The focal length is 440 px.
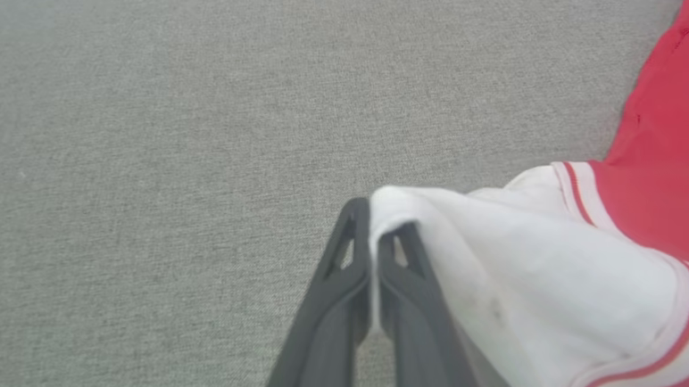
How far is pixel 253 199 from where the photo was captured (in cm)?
21.7

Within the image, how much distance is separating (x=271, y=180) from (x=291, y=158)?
0.053ft

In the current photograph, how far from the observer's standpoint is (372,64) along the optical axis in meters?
0.270

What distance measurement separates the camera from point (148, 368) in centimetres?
17.9

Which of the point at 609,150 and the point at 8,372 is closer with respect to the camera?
the point at 8,372

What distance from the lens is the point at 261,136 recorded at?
0.241m

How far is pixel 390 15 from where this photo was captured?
0.304 metres

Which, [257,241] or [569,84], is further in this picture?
[569,84]

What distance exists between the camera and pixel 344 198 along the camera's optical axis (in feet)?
0.696

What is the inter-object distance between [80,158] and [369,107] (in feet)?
0.515

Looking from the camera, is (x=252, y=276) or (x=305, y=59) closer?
(x=252, y=276)

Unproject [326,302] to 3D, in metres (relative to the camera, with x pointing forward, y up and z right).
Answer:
(0.073, -0.018, -0.003)

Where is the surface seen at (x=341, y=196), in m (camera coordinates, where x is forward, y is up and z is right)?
(0.213, -0.001, -0.001)

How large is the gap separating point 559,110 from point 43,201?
274 mm

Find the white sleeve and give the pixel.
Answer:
(504, 273)

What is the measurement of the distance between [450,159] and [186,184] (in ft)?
0.437

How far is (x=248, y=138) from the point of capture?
0.790ft

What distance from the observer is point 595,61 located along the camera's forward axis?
0.834 feet
